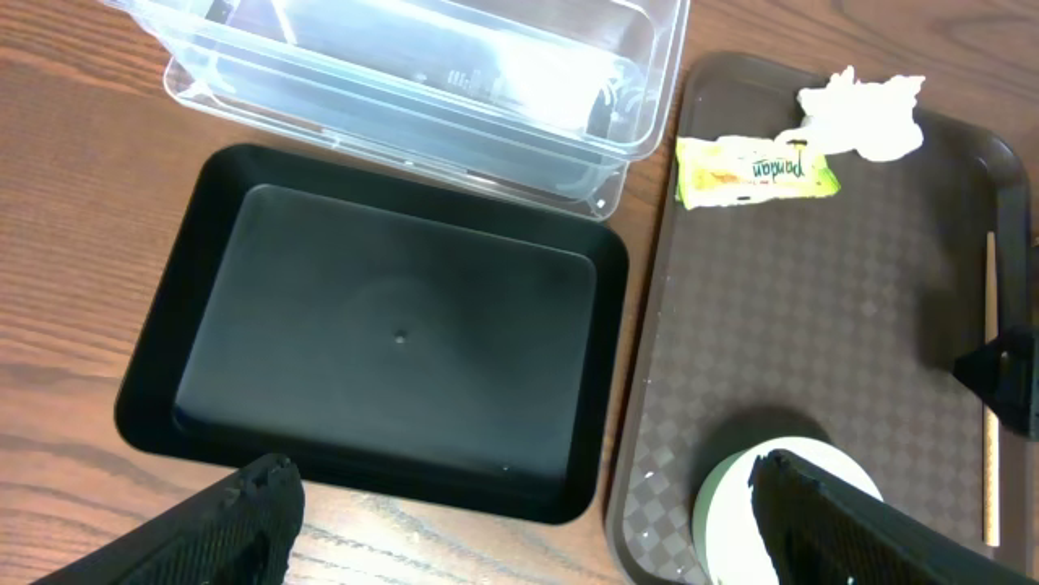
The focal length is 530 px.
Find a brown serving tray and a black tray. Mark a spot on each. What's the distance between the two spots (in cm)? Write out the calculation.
Brown serving tray: pixel (814, 319), depth ≈ 39.0 cm
Black tray: pixel (377, 342), depth ≈ 34.2 cm
Gap across the image ≈ 31.1 cm
Depth gap = 39.0 - 34.2 = 4.8 cm
Straight-line distance = sqrt(gap across the image^2 + depth gap^2) = sqrt(31.1^2 + 4.8^2) = 31.5 cm
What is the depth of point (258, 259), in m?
0.343
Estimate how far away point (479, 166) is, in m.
0.363
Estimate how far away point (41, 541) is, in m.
0.294
